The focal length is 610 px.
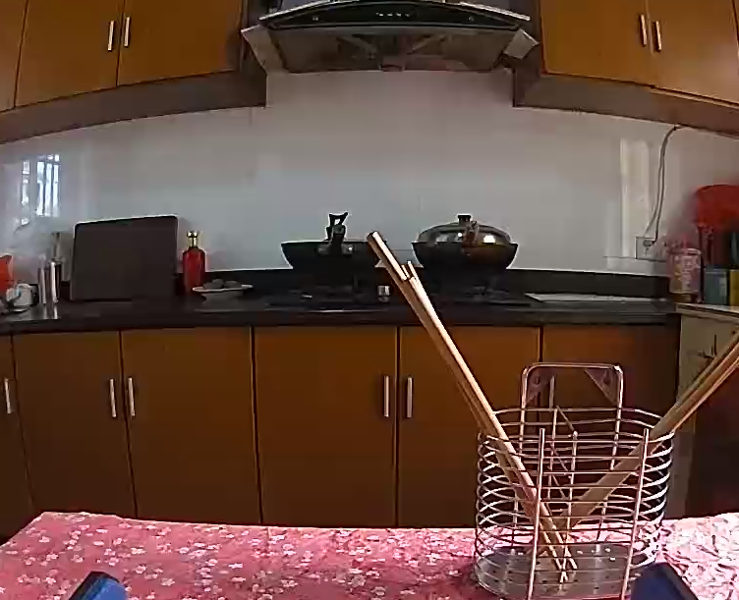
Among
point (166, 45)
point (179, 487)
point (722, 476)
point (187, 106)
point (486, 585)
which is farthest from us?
point (187, 106)

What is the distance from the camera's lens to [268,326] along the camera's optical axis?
153.2 cm

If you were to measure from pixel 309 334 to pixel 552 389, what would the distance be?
646 mm

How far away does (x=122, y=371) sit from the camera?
1543 mm

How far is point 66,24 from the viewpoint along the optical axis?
1697mm

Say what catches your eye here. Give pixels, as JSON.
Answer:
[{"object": "wire utensil basket", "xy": [571, 509]}]

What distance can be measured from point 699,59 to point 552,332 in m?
1.083

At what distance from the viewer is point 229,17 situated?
1.687 meters

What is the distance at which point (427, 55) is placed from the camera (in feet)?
6.243

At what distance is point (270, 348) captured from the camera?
153.3cm

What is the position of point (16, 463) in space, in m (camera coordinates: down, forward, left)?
(0.455, 1.567, 1.078)

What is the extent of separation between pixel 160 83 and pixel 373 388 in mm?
1142

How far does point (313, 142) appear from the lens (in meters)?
2.065

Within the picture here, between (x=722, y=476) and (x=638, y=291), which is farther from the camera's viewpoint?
(x=638, y=291)

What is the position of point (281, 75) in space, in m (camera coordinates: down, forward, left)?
(-0.814, 2.060, 0.311)

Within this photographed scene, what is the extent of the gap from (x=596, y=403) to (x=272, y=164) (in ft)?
4.320

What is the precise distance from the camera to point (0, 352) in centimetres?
155.0

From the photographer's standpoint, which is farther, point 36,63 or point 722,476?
point 36,63
